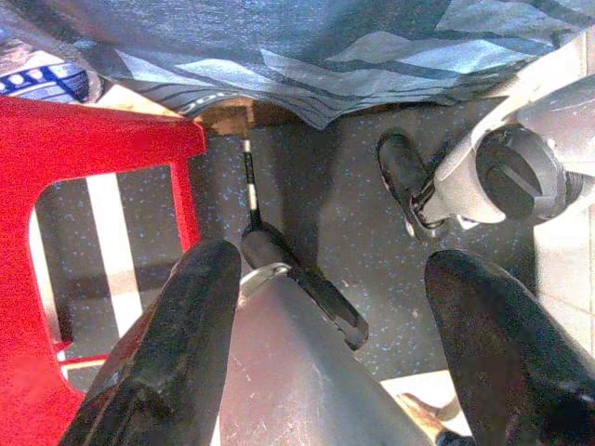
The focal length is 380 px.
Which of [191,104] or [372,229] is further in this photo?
[372,229]

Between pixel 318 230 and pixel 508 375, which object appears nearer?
pixel 508 375

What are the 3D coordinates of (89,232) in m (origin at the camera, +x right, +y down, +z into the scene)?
(-0.349, 0.019, 0.626)

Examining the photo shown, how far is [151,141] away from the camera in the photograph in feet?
1.401

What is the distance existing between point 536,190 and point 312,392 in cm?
23.1

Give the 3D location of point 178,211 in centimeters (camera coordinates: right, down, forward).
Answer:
(-16.6, -1.3, 51.9)

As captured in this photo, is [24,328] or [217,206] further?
[217,206]

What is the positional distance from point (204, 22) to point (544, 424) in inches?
10.52

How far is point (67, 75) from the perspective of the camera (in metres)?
0.555

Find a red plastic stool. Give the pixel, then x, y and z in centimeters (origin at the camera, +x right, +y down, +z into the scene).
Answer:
[101,149], at (-17.2, -6.3, 32.7)

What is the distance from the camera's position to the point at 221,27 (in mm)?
252

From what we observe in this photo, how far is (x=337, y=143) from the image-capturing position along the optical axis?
64.9 centimetres

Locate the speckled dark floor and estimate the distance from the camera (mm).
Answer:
(345, 196), 663 mm

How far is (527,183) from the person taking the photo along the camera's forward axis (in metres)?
0.275

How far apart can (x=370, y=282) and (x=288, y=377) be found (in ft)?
1.856

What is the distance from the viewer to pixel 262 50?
285 mm

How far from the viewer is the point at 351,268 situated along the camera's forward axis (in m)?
0.683

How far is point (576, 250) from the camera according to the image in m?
0.659

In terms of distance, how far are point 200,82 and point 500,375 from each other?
358 millimetres
